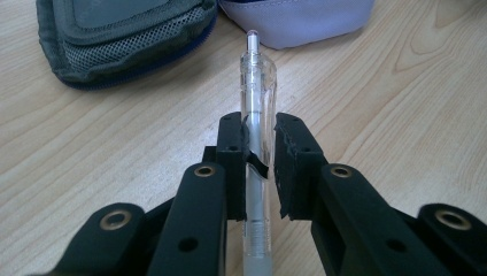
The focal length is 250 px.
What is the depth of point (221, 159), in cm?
8.1
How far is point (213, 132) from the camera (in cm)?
14.2
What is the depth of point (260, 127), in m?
0.10
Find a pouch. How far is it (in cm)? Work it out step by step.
Pixel: (110, 39)
Edge pixels: (40, 44), (199, 44)
Apparent span = 199 - 40 = 159 px
True span ≈ 9.0 cm
Distance = focal length · true span / apparent span = 250 · 9.0 / 159 = 14.2 cm
